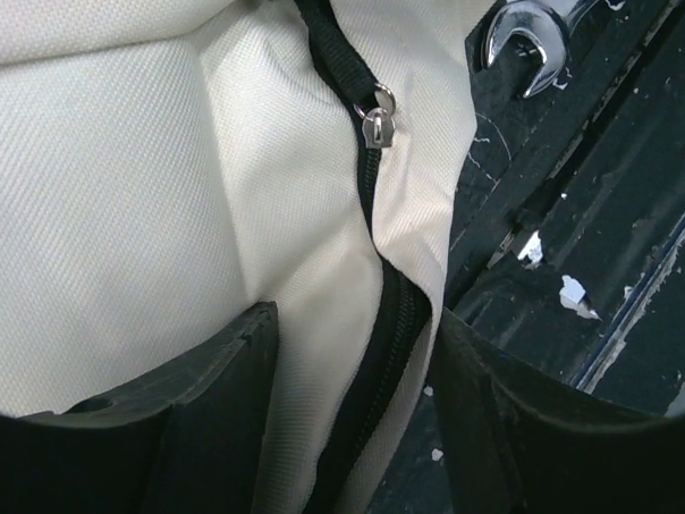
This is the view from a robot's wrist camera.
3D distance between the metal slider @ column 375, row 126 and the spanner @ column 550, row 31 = 96 mm
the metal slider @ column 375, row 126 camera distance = 139 mm
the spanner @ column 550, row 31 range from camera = 183 mm
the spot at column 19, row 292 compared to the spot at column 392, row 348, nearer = The spot at column 19, row 292
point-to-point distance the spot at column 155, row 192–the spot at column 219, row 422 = 70 mm
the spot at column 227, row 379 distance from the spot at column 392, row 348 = 68 mm
